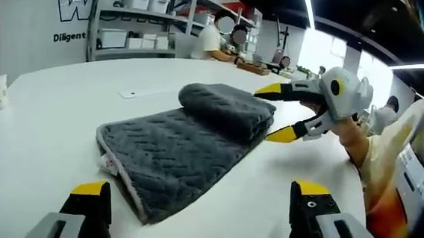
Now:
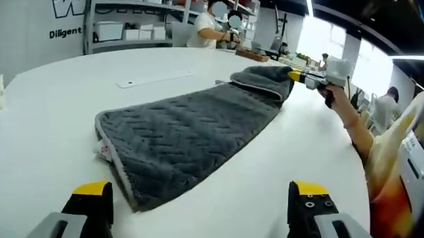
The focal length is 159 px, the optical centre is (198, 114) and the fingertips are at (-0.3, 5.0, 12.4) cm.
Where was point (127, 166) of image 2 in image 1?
[136, 181]
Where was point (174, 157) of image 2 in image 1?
[178, 171]
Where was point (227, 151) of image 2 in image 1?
[227, 163]
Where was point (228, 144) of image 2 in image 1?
[228, 157]
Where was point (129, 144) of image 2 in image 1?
[133, 158]
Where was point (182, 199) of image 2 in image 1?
[186, 211]
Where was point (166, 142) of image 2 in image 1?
[169, 155]
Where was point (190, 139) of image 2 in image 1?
[192, 152]
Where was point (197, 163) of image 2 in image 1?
[201, 176]
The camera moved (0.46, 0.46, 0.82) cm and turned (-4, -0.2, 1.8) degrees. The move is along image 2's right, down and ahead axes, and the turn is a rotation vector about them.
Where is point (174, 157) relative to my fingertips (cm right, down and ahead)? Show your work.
In image 1: (178, 171)
Lens distortion: small
With the camera's turn undone = (178, 171) rotated by (4, 0.2, -1.8) degrees = (181, 159)
Shift in x = 181 - 174 = 7 px, too small to triangulate
Depth ≈ 17.1 cm
Right of the camera ≈ -2.7 cm
Down from the camera ≈ 4.8 cm
Offset = (right, down, depth) - fingertips = (-2.7, 4.8, 17.1) - (-0.3, 5.0, 12.4) = (-2.4, -0.2, 4.7) cm
Between the fingers? no
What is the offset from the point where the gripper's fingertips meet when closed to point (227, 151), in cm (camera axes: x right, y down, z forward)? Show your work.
In image 1: (227, 163)
Lens distortion: small
With the camera's turn undone = (227, 163) rotated by (4, 0.2, -1.8) degrees = (228, 150)
Shift in x = 228 - 227 = 1 px, too small to triangulate
Depth ≈ 19.9 cm
Right of the camera = (x - centre x) · depth / focal length = (227 - 198) · 19.9 / 159 = 3.6 cm
Down from the camera = (y - centre y) · depth / focal length = (151 - 114) · 19.9 / 159 = 4.6 cm
Offset = (right, down, depth) - fingertips = (3.6, 4.6, 19.9) - (-0.3, 5.0, 12.4) = (3.9, -0.4, 7.5) cm
Between the fingers? no
